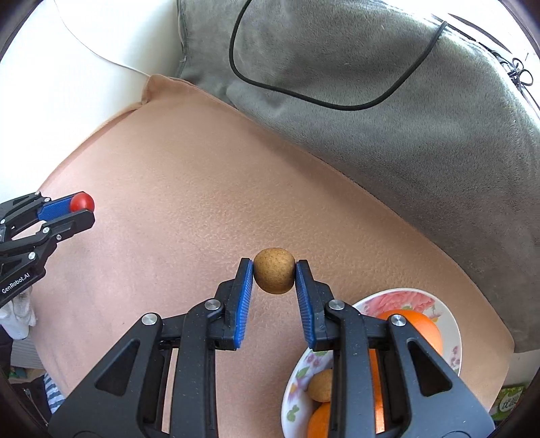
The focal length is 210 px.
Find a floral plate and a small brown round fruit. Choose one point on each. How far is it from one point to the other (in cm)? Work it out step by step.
Floral plate: pixel (430, 308), depth ≈ 13.0 cm
Small brown round fruit: pixel (274, 265), depth ≈ 11.4 cm
Offset in the image plane ≈ 15.0 cm
Depth offset = 13.0 - 11.4 = 1.6 cm
Distance = √(offset in the image plane² + depth offset²) = √(15.0² + 1.6²) = 15.1 cm
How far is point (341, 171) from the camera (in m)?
0.20
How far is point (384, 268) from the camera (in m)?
0.17
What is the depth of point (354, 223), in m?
0.19
